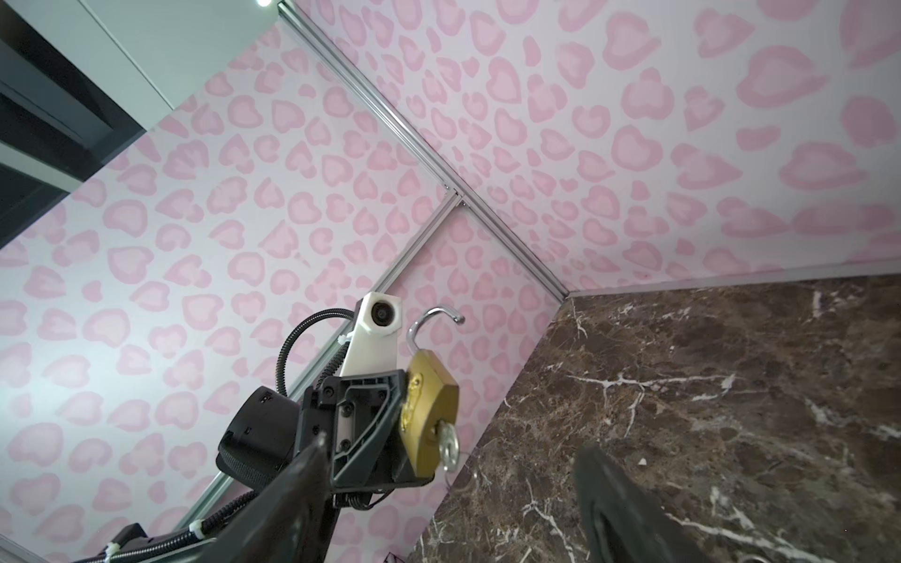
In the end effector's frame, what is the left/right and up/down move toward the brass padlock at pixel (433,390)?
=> left by 0.2 in; down by 1.0 in
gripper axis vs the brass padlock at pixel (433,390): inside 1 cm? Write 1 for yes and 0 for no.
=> 0
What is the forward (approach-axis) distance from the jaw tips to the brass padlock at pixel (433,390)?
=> 2.1 in
